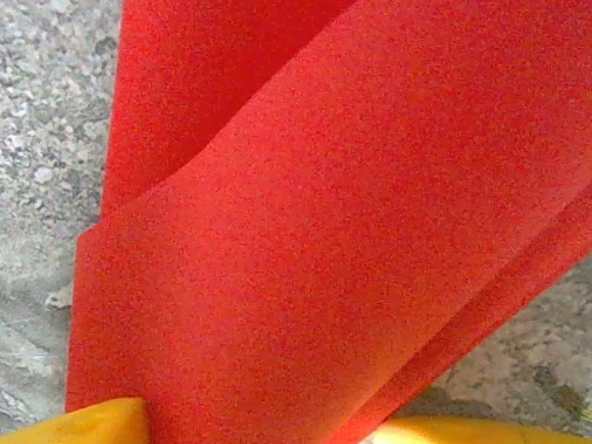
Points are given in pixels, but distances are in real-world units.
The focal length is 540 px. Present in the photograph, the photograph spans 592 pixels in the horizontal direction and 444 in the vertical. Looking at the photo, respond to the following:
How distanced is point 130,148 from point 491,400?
2.61 inches

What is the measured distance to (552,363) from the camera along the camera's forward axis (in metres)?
0.078

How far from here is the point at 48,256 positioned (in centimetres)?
8.9

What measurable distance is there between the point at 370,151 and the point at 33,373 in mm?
79

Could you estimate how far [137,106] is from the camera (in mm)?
74

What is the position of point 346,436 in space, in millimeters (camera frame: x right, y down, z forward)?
(8, 35, 88)

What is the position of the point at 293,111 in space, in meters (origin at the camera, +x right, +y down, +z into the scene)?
(0.000, -0.014, 0.068)

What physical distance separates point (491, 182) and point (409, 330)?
0.024 metres

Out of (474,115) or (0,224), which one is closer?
(474,115)

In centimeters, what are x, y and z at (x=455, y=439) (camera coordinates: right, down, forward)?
(2.2, 3.0, 7.6)

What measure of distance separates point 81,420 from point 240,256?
3.6 cm

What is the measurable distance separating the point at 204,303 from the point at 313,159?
0.028m

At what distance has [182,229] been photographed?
0.257 ft

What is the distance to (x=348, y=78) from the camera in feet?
0.212

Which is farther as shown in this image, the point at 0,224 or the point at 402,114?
the point at 0,224

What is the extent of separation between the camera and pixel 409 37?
62mm

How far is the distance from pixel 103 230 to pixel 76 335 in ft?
0.074

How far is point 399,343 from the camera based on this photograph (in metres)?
0.076

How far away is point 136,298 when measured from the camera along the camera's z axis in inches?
3.36

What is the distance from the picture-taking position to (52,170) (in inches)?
3.24
